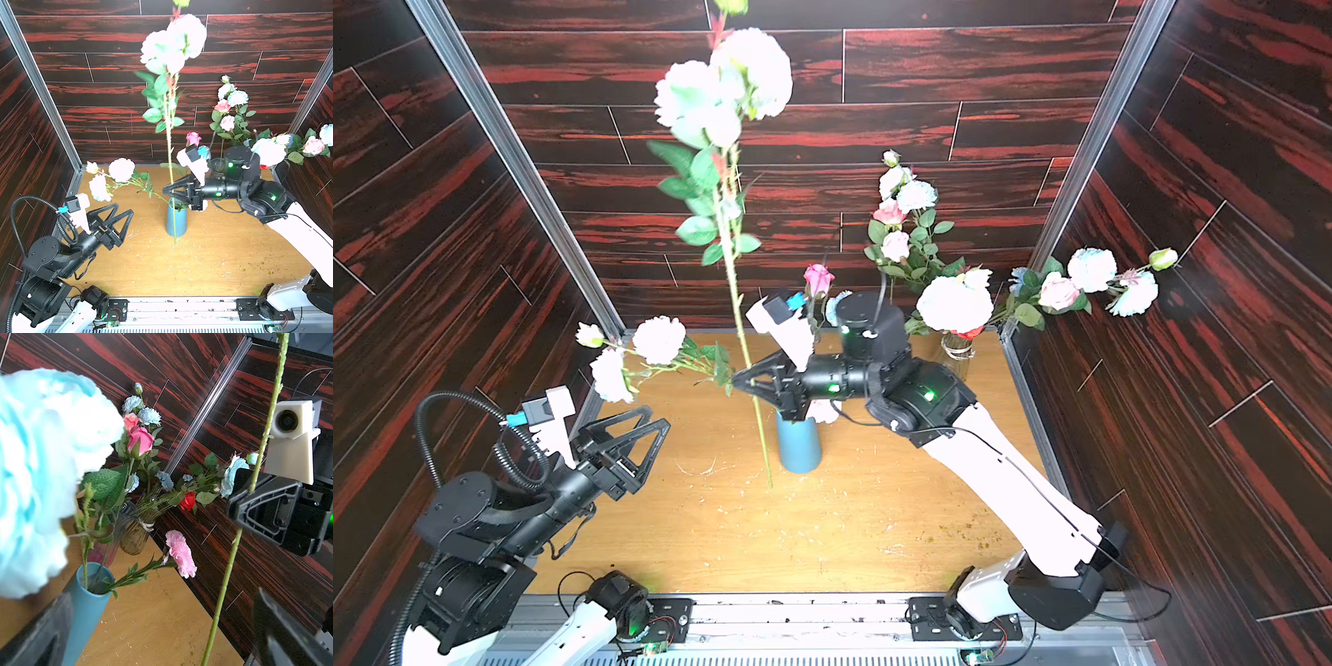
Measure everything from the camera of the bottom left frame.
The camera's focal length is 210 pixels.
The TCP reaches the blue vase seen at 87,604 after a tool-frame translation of 11.3 cm to the left, 22.2 cm down and 15.2 cm forward.
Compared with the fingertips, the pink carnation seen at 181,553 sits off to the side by 3.7 cm to the right.
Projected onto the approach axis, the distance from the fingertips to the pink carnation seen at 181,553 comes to 17.3 cm.
